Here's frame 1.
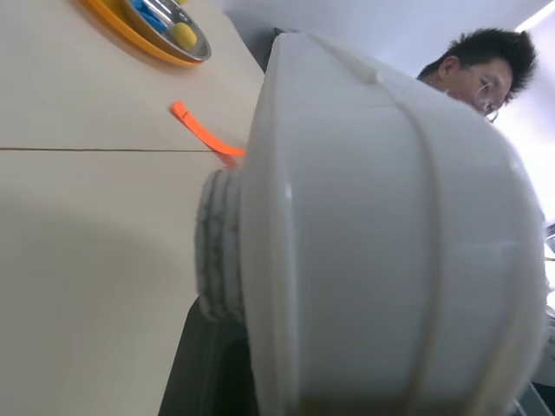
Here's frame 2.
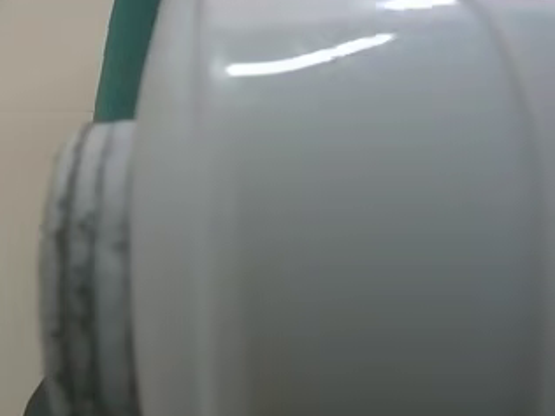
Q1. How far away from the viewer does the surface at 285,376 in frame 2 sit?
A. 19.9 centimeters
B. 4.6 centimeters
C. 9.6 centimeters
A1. B

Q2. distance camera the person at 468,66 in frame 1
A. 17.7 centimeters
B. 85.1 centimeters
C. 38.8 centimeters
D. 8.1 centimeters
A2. B

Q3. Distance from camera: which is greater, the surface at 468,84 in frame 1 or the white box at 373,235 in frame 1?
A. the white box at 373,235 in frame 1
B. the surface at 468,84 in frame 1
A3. B

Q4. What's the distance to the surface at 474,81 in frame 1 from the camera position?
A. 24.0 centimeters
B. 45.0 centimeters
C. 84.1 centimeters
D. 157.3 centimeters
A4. C

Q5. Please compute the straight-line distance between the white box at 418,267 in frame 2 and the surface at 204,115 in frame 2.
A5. 1.8 centimeters

